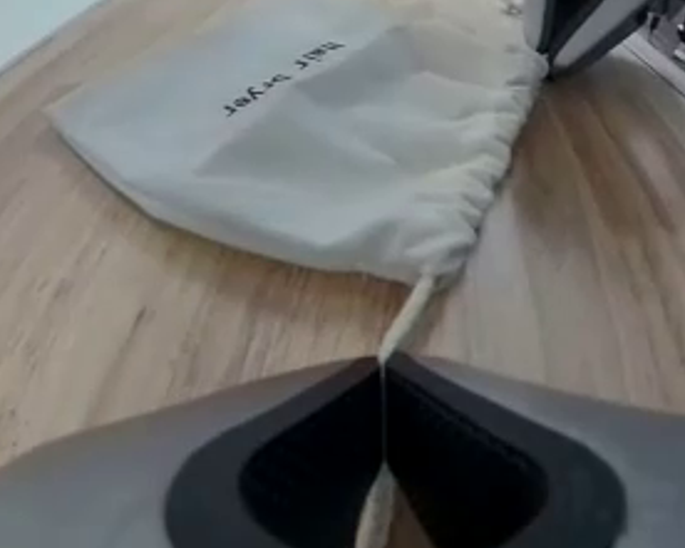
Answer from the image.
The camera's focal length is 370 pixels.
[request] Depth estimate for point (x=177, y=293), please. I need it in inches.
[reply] Estimated at 5.6 in.
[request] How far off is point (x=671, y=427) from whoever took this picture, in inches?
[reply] It's about 2.2 in away.
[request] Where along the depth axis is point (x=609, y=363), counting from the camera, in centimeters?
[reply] Its depth is about 11.2 cm.
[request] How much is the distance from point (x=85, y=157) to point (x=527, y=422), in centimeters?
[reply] approx 24.2 cm
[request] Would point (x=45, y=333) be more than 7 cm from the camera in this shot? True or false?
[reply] True.
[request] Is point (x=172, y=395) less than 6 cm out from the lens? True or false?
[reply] False.
